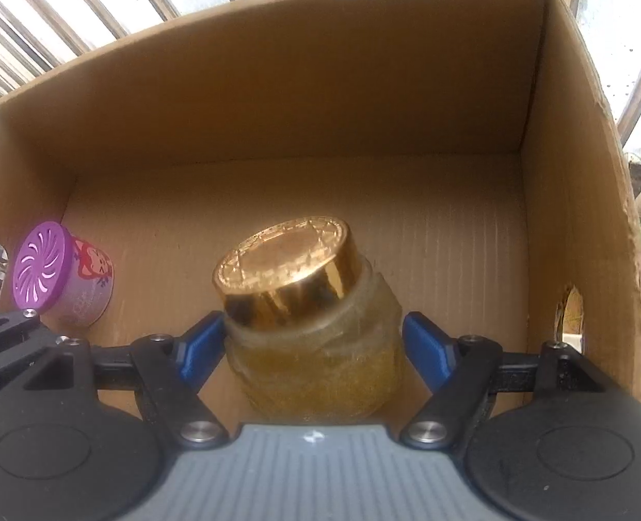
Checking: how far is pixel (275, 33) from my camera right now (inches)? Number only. 5.9
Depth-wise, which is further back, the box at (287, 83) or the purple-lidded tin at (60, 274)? purple-lidded tin
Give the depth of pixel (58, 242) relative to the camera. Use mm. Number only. 216
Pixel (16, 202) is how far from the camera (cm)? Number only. 26.0
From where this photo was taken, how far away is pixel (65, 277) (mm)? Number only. 215
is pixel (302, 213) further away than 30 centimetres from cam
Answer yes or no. no
